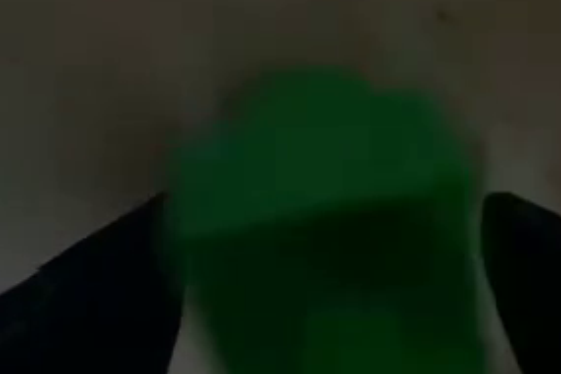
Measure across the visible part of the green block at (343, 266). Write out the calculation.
Physical span ≈ 4.5 cm
Edge pixels: (183, 273), (470, 261)
Apparent span = √((470 - 183)² + (273 - 261)²) = 287 px
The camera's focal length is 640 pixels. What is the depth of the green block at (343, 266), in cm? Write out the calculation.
Depth = focal length · physical span / apparent span = 640 · 4.5 / 287 = 10.0 cm
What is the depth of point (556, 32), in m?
0.099
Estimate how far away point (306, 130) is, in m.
0.099
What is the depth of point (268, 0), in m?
0.093
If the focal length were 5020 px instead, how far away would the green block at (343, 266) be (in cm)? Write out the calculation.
Depth = focal length · physical span / apparent span = 5020 · 4.5 / 287 = 78.7 cm
